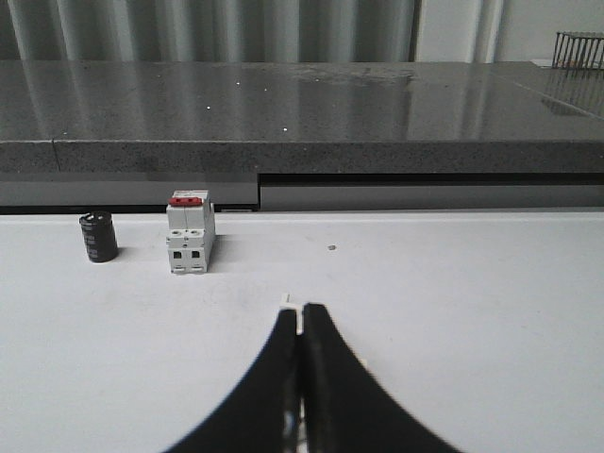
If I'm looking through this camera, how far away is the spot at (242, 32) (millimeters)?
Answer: roughly 1167 millimeters
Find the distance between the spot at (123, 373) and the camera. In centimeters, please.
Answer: roughly 35 centimeters
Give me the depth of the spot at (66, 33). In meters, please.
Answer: roughly 1.17 meters
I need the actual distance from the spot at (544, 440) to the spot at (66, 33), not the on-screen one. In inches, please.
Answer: roughly 51 inches
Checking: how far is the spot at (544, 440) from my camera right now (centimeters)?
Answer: roughly 30 centimeters
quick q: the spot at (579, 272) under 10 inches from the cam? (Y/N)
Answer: N
